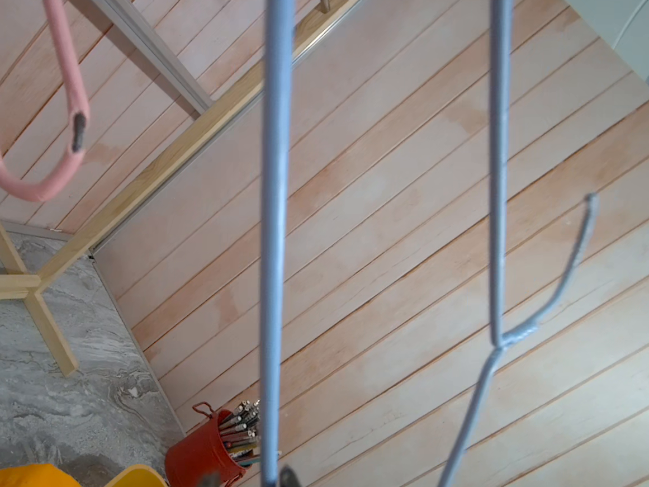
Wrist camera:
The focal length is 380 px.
Give the 3D distance separating the point at (455, 217) and the point at (77, 357).
Options: 14.6 inches | 26.3 inches | 8.1 inches
-> 26.3 inches
10 inches: is the point at (434, 153) farther than that from the camera?
Options: Yes | No
-> Yes
In this picture, how far from the camera is the point at (399, 305)?
Options: 28.2 inches | 42.8 inches
-> 28.2 inches
For this image, determine the depth of the point at (148, 26).
Options: 13.3 inches | 18.8 inches
-> 18.8 inches
If I'm looking through this camera, how far away is the point at (216, 212)?
Options: 41.6 inches | 29.6 inches | 58.5 inches
-> 29.6 inches
Camera-to-point at (77, 357) range?
Options: 11.1 inches | 19.9 inches
-> 19.9 inches
